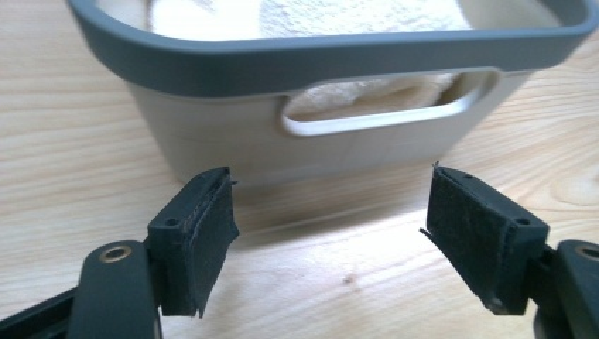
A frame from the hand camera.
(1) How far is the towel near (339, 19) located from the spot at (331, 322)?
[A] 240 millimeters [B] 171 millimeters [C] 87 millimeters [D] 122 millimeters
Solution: D
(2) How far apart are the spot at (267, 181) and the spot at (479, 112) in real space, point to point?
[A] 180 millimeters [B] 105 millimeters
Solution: B
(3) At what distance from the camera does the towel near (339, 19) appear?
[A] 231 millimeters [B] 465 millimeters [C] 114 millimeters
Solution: C
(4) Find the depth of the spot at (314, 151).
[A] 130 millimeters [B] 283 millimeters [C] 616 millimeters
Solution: A
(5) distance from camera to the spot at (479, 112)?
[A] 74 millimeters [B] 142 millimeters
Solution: B
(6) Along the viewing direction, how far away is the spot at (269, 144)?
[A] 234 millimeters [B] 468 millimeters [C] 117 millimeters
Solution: C
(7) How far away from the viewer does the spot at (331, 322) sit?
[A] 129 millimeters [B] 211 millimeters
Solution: A
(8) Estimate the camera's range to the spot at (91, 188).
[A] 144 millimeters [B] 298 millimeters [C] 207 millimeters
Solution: A
